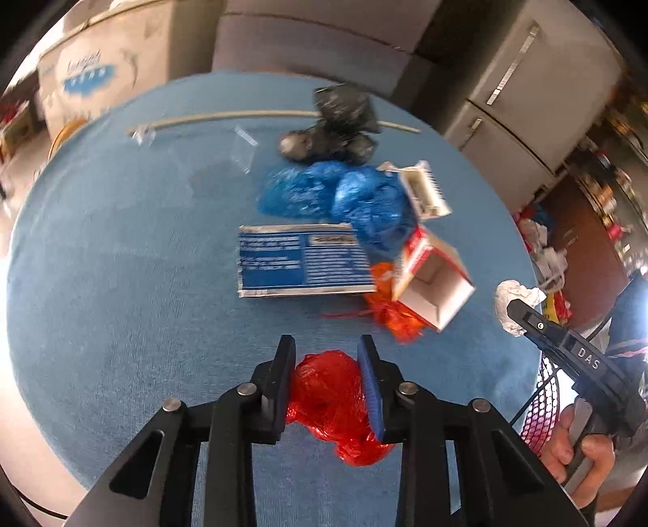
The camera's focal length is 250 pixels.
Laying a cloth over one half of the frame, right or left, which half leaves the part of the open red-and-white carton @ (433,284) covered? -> right
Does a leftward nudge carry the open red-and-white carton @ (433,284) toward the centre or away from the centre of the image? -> toward the centre
